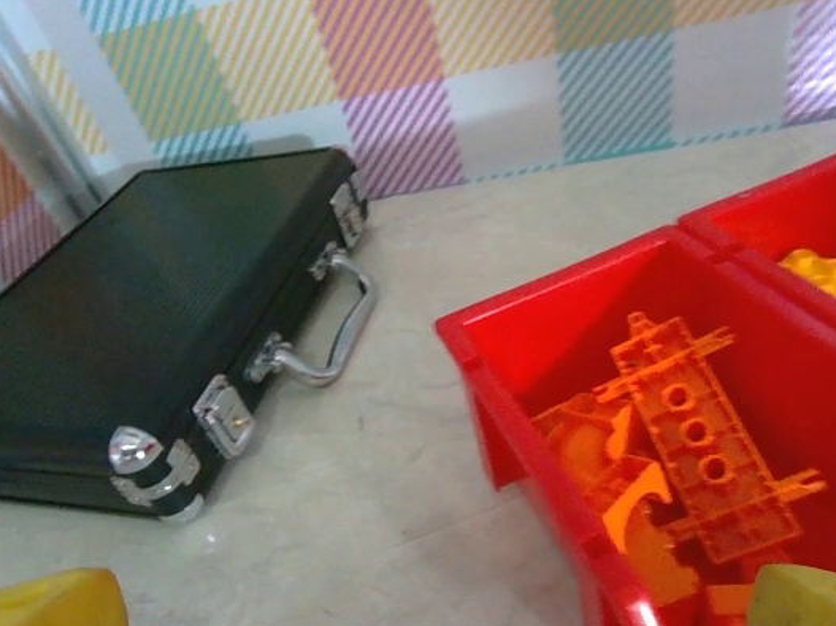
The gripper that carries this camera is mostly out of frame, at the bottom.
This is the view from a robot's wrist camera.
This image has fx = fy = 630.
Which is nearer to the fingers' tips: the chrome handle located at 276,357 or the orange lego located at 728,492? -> the orange lego
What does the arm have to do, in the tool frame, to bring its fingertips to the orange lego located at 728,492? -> right 11.1 cm, down 7.0 cm and forward 11.8 cm
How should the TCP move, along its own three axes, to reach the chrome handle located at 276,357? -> left 8.7 cm, down 7.8 cm and forward 25.4 cm
